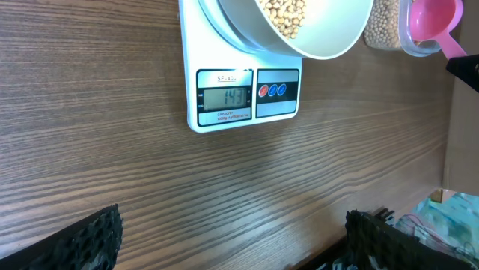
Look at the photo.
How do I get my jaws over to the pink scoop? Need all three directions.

right by 28.4 centimeters / up by 7.7 centimeters / forward by 31.9 centimeters

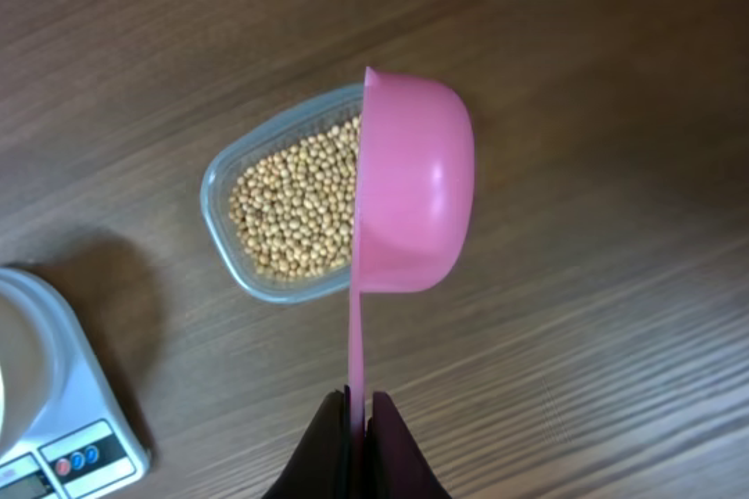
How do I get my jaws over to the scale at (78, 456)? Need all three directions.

left by 23.6 centimeters / down by 24.2 centimeters / forward by 19.3 centimeters

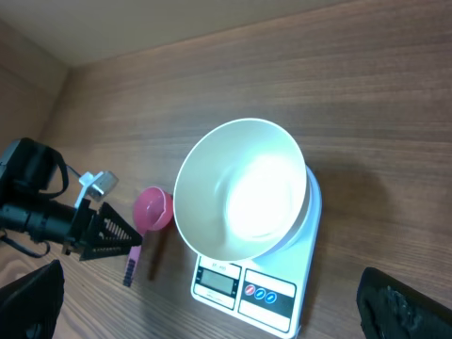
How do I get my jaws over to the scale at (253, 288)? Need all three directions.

right by 5.0 centimeters / down by 21.6 centimeters / forward by 20.7 centimeters

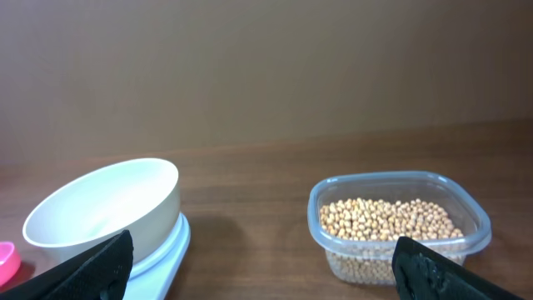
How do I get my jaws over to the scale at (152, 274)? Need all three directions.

left by 12.5 centimeters / down by 18.0 centimeters / forward by 14.2 centimeters

